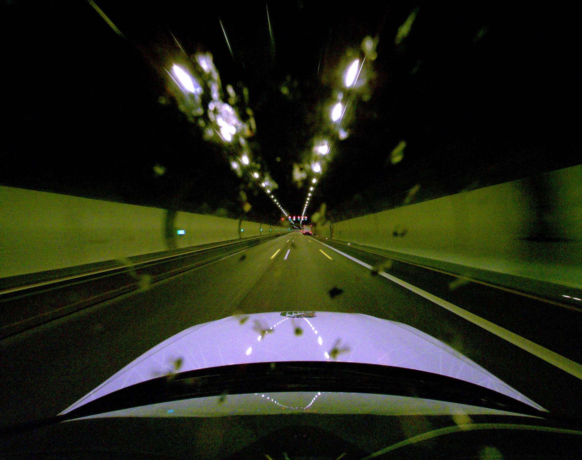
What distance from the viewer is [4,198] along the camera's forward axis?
23.7 ft

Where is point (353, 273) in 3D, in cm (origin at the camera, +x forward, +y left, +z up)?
(758, -202, -155)

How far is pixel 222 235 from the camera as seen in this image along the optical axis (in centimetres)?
2814

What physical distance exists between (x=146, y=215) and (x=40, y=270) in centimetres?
634

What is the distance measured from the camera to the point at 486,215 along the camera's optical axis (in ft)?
26.5

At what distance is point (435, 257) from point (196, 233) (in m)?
19.3

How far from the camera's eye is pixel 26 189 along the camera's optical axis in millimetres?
7685

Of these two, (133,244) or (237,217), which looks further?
(237,217)

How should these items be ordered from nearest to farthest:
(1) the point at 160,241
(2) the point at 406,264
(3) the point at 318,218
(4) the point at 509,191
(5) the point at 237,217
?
(4) the point at 509,191, (2) the point at 406,264, (1) the point at 160,241, (5) the point at 237,217, (3) the point at 318,218

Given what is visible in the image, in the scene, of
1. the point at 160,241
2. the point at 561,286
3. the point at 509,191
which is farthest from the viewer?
the point at 160,241

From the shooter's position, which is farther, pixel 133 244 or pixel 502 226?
pixel 133 244

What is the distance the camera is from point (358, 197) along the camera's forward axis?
21.1m

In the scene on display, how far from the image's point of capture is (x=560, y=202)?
5.81 meters

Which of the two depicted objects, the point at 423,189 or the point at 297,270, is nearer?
the point at 297,270

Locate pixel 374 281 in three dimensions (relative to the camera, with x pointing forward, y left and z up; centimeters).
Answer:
(643, -235, -153)

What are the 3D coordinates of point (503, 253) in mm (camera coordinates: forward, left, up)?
(7334, -7034, -817)

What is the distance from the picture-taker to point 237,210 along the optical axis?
3210 centimetres

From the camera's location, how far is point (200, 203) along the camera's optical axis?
801 inches

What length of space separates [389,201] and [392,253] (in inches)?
164

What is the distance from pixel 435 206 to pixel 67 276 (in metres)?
15.7

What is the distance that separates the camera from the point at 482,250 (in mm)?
8196

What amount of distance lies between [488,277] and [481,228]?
8.95 feet

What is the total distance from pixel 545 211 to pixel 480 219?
231cm
